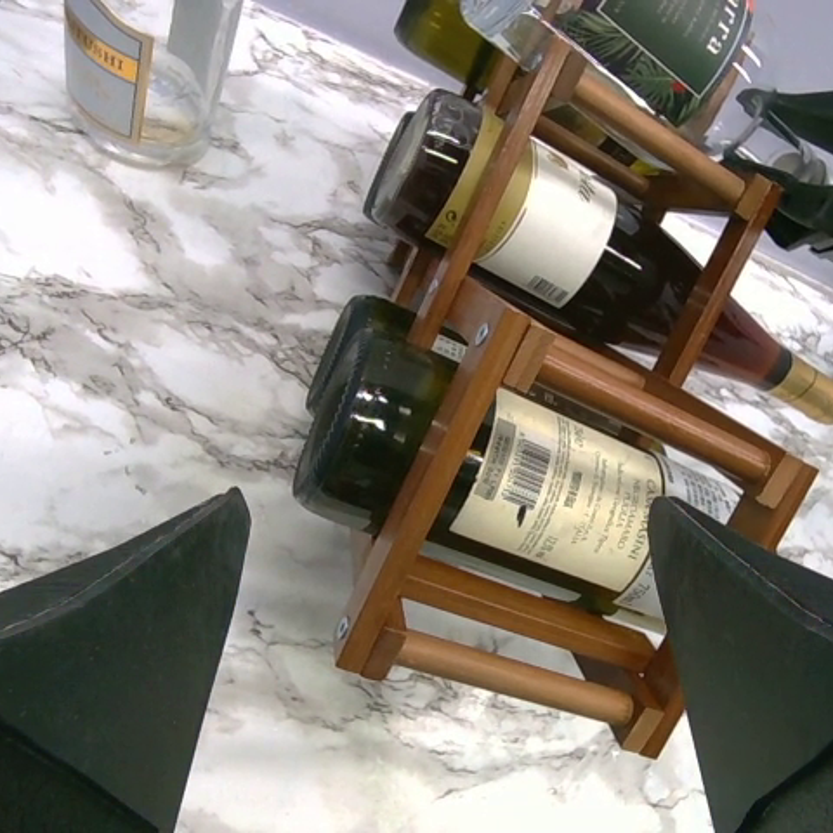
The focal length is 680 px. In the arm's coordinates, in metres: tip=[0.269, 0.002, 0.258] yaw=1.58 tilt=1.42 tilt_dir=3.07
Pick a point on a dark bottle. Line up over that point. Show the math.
Dark bottle: at (597, 273)
Where the gripper would land: (237, 683)
Gap right in the picture ≈ 0.118 m
Gap up in the picture ≈ 0.184 m
Picture right, in the arm's axes = (cos(yaw), sin(yaw)) = (cos(1.58), sin(1.58)) = (-0.009, 1.000)
Picture up, in the arm's axes = (-sin(yaw), cos(yaw)) = (-1.000, -0.009)
Move = gap right * picture right + gap up * picture up = 0.118 * (-0.009, 1.000) + 0.184 * (-1.000, -0.009) = (-0.185, 0.116) m
Target = tip + move = (0.269, 0.002) + (-0.185, 0.116) = (0.084, 0.118) m
Length of the move = sqrt((-0.185)^2 + 0.116^2) = 0.218 m
Lined up before the move (within 0.02 m)? 0.218 >= 0.02, so no
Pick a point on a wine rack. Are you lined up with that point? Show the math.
Wine rack: at (629, 689)
Where the gripper would land: (237, 683)
Gap right in the picture ≈ 0.119 m
Gap up in the picture ≈ -0.017 m
Picture right, in the arm's axes = (cos(yaw), sin(yaw)) = (cos(1.58), sin(1.58)) = (-0.009, 1.000)
Picture up, in the arm's axes = (-sin(yaw), cos(yaw)) = (-1.000, -0.009)
Move = gap right * picture right + gap up * picture up = 0.119 * (-0.009, 1.000) + (-0.017) * (-1.000, -0.009) = (0.016, 0.119) m
Target = tip + move = (0.269, 0.002) + (0.016, 0.119) = (0.285, 0.121) m
Length of the move = sqrt(0.016^2 + 0.119^2) = 0.120 m
Lined up (within 0.02 m)? 0.120 >= 0.02, so no
